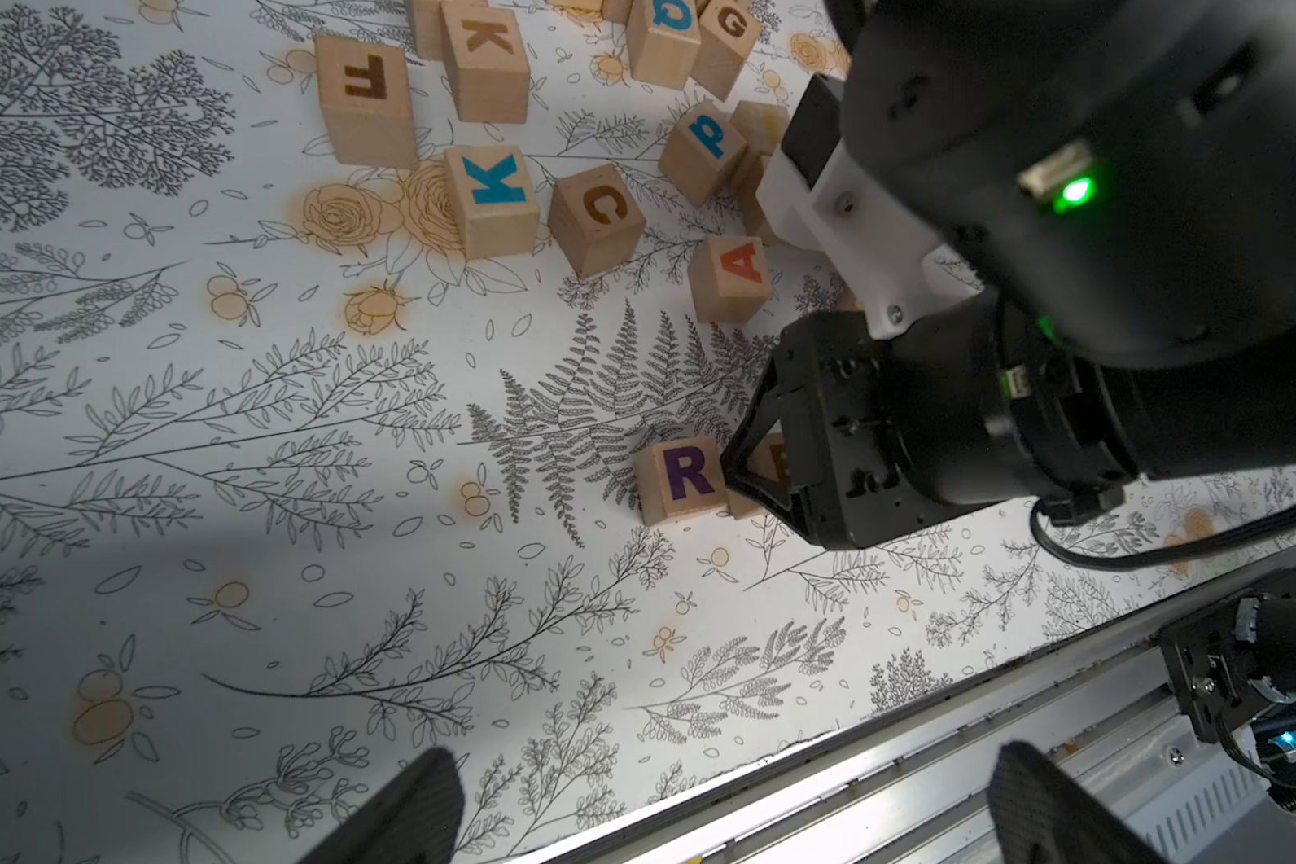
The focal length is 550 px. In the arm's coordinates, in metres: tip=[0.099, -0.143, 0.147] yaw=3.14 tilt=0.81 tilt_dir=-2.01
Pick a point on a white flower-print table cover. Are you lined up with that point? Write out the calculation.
White flower-print table cover: at (291, 546)
Going straight down, the gripper lands at: (578, 675)
Error right in the image ≈ -0.101 m
Error up in the image ≈ 0.045 m
Image right, in the arm's axes = (cos(yaw), sin(yaw)) = (cos(3.14), sin(3.14)) = (-1.000, 0.002)
Image up, in the arm's axes = (-sin(yaw), cos(yaw)) = (-0.002, -1.000)
Move = error right · image right + error up · image up = -0.101 · (-1.000, 0.002) + 0.045 · (-0.002, -1.000) = (0.101, -0.045) m
Target = tip + move = (0.099, -0.143) + (0.101, -0.045) = (0.200, -0.188) m
Distance to move = √(0.101² + (-0.045)²) = 0.111 m
Lined up (within 0.02 m)? 0.111 ≥ 0.02, so no
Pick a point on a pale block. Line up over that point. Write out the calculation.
Pale block: at (595, 213)
Going straight down, the gripper lands at: (578, 675)
Error right in the image ≈ -0.006 m (measured parallel to the ground, though from here the point appears right of the landing spot)
Error up in the image ≈ 0.181 m
Image right, in the arm's axes = (cos(yaw), sin(yaw)) = (cos(3.14), sin(3.14)) = (-1.000, 0.002)
Image up, in the arm's axes = (-sin(yaw), cos(yaw)) = (-0.002, -1.000)
Move = error right · image right + error up · image up = -0.006 · (-1.000, 0.002) + 0.181 · (-0.002, -1.000) = (0.006, -0.181) m
Target = tip + move = (0.099, -0.143) + (0.006, -0.181) = (0.105, -0.324) m
Distance to move = √(0.006² + (-0.181)²) = 0.181 m
Lined up to begin with (within 0.02 m)? 0.181 ≥ 0.02, so no
